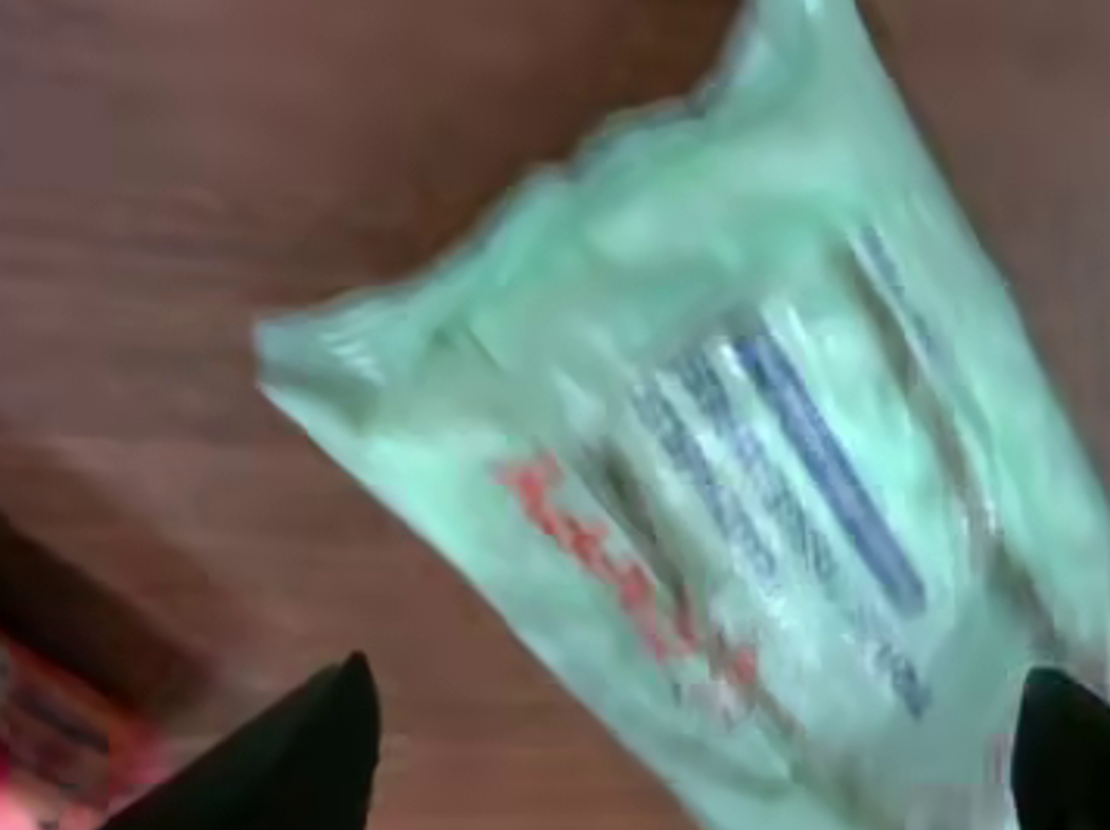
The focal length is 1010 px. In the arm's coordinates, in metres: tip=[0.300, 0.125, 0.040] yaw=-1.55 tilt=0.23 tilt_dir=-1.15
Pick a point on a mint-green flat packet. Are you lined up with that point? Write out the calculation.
Mint-green flat packet: at (738, 474)
Where the gripper would land: (648, 560)
Error right in the picture ≈ 0.011 m
Error up in the picture ≈ 0.011 m
Picture right, in the arm's axes = (cos(yaw), sin(yaw)) = (cos(-1.55), sin(-1.55)) = (0.021, -1.000)
Picture up, in the arm's axes = (-sin(yaw), cos(yaw)) = (1.000, 0.021)
Move = error right × picture right + error up × picture up = 0.011 × (0.021, -1.000) + 0.011 × (1.000, 0.021) = (0.011, -0.011) m
Target = tip + move = (0.300, 0.125) + (0.011, -0.011) = (0.311, 0.114) m
Distance to move = √(0.011² + (-0.011)²) = 0.016 m
Lined up (within 0.02 m)? 0.016 < 0.02, so yes
